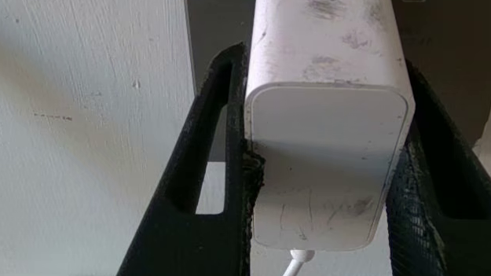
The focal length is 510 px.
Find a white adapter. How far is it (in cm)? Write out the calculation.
Pixel: (327, 80)
Endpoints: (245, 95), (413, 100)
Size in pixels = √((413 − 245)² + (100 − 95)²) = 168 px
True size ≈ 2.9 cm
Distance from the camera = focal length × true size / size in pixels = 510 × 2.9 / 168 = 8.8 cm
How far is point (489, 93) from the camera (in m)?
0.139
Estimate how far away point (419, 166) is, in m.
0.086
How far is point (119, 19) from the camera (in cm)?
14.4
